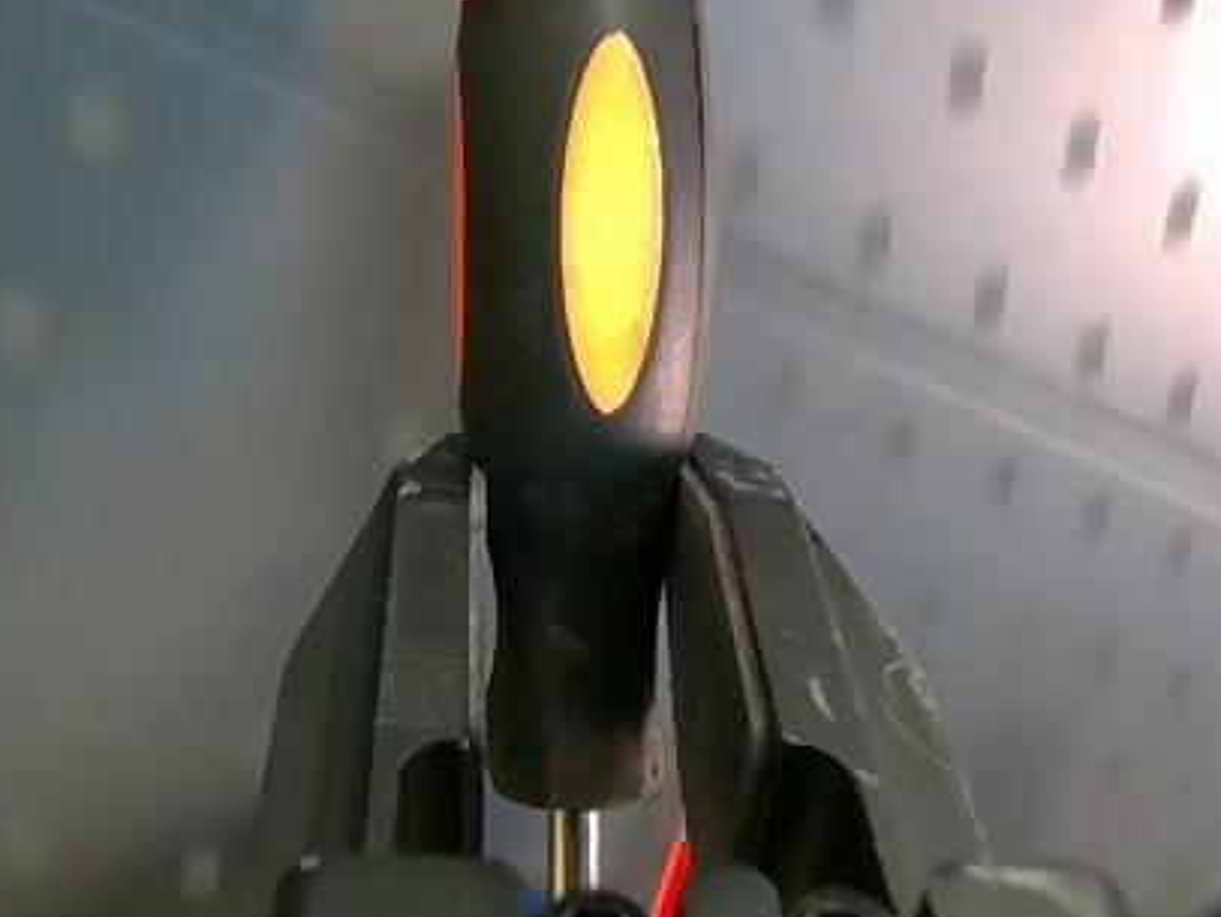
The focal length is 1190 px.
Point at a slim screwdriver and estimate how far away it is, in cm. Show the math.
Location: (575, 287)
Edge pixels: (462, 391), (694, 387)
Span in pixels = sqrt((694 - 462)^2 + (391 - 387)^2) = 232 px
Physical span ≈ 2.2 cm
Depth = focal length * physical span / span in pixels = 1190 * 2.2 / 232 = 11.3 cm
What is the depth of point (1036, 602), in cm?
21.1
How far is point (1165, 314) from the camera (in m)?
0.188
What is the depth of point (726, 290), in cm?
16.2
